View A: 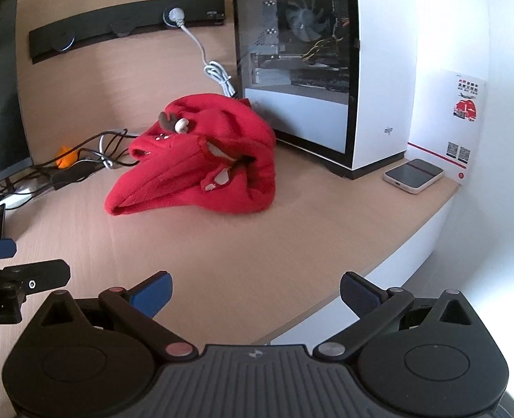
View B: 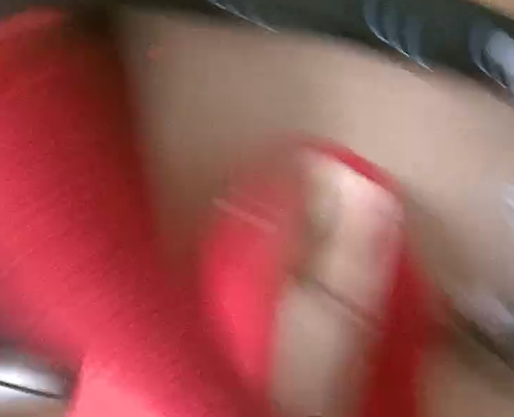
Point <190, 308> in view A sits 19.9 cm from the camera.
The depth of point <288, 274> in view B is 33.6 cm.
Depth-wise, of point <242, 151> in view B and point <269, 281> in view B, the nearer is point <269, 281> in view B.
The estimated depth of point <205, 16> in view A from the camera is 49.8 cm.
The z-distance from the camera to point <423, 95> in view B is 49.8 cm.
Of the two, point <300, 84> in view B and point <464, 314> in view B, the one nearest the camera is point <300, 84> in view B.
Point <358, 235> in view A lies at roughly 27.2 cm from the camera.
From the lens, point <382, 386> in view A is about 4.0 cm away.
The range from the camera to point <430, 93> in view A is 40.8 cm.
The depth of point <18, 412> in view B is 31.1 cm.
